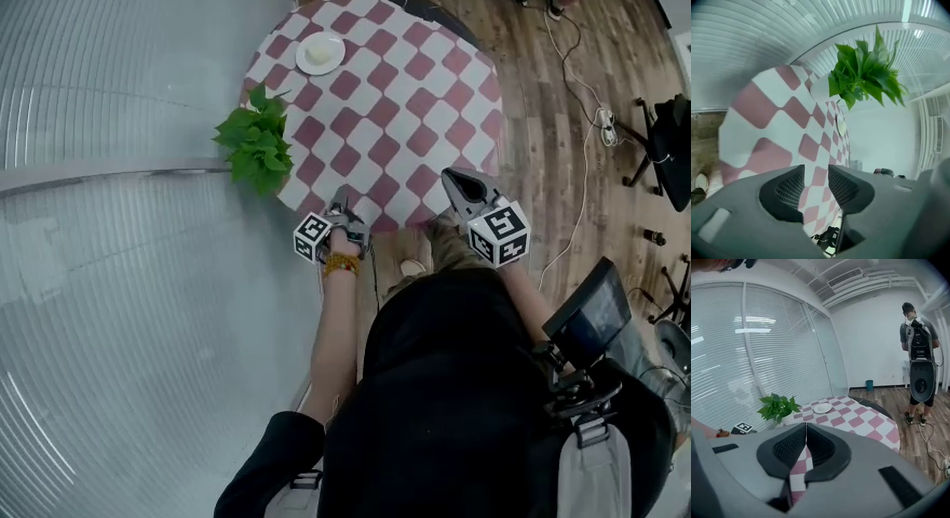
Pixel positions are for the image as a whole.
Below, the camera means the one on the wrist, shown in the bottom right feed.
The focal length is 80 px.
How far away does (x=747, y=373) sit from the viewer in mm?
408

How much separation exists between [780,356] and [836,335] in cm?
192.4

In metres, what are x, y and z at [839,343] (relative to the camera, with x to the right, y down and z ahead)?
(0.562, -1.265, 1.973)

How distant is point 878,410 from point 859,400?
0.19 m

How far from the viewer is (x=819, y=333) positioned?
1.22 meters

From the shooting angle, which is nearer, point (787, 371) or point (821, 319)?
point (787, 371)

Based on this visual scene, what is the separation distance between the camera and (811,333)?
1044 mm

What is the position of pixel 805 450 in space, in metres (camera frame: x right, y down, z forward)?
(-0.062, 0.309, 0.315)

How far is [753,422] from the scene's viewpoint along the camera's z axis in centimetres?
42.5

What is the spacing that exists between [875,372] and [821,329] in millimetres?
1770

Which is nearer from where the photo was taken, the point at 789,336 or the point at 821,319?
the point at 789,336

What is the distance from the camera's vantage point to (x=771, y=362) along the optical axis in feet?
1.87

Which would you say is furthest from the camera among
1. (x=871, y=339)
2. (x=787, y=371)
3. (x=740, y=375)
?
(x=871, y=339)

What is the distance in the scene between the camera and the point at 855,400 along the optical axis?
0.63m

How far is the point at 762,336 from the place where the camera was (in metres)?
0.48

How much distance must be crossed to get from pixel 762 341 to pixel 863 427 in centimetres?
96.5

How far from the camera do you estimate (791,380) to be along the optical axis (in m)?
0.74
